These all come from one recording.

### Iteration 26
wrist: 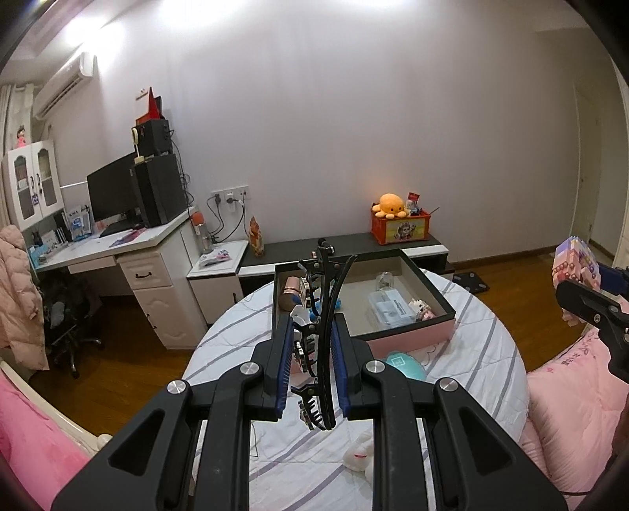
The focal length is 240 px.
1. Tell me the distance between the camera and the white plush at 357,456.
17.9 centimetres

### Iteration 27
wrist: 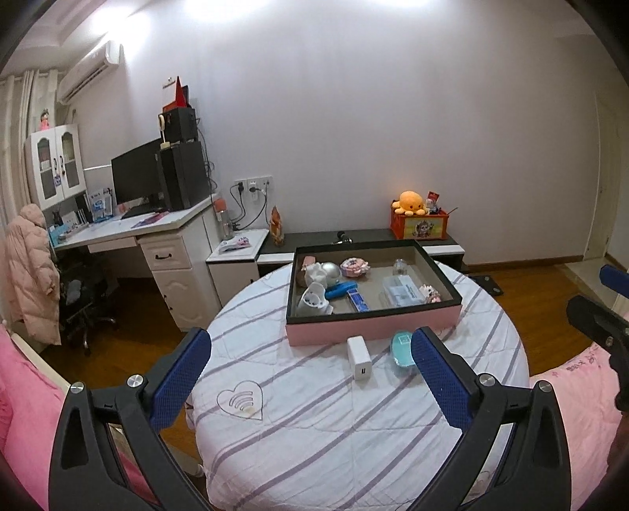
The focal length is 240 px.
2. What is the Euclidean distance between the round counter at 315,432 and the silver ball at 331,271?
28.8 centimetres

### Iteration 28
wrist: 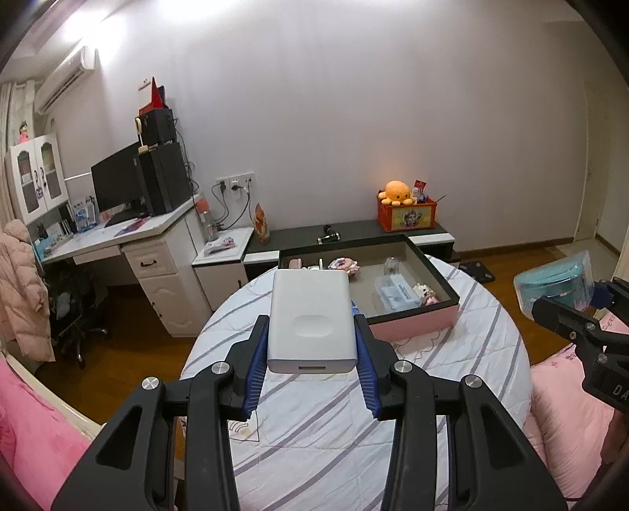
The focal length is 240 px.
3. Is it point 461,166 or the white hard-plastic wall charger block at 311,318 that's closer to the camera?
The white hard-plastic wall charger block at 311,318
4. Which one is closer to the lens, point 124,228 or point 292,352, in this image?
Point 292,352
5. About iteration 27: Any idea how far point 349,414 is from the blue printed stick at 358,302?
20.5 centimetres

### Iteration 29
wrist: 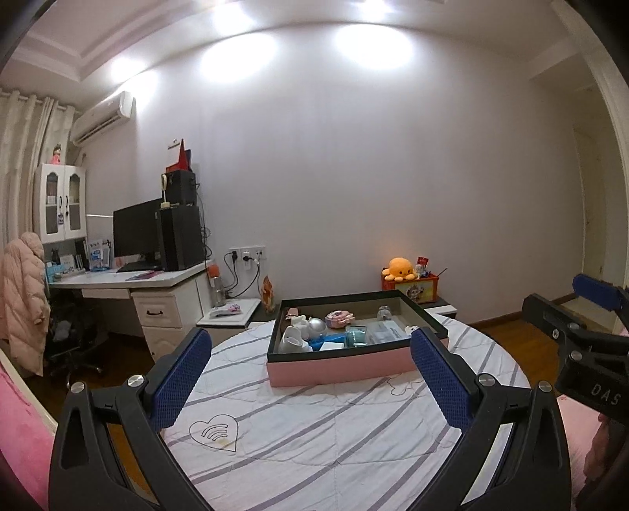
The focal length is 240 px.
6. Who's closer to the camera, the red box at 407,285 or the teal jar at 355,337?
The teal jar
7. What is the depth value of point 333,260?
153.7 centimetres
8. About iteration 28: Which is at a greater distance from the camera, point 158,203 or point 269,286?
Point 158,203
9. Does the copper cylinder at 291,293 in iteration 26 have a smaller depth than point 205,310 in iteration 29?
Yes
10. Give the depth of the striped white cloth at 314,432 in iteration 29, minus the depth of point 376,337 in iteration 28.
-9.9 centimetres
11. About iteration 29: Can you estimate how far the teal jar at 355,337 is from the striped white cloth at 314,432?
15.3 centimetres
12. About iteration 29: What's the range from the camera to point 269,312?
141.9 centimetres
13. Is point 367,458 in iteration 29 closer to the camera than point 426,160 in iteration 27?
Yes
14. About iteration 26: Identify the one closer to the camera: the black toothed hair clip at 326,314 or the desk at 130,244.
The black toothed hair clip
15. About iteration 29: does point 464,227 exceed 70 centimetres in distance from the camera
Yes
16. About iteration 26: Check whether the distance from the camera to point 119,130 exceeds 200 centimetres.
No
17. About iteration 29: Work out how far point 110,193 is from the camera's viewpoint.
152.5 centimetres
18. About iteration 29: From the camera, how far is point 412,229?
149.1 centimetres
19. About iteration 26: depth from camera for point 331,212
148.9 centimetres
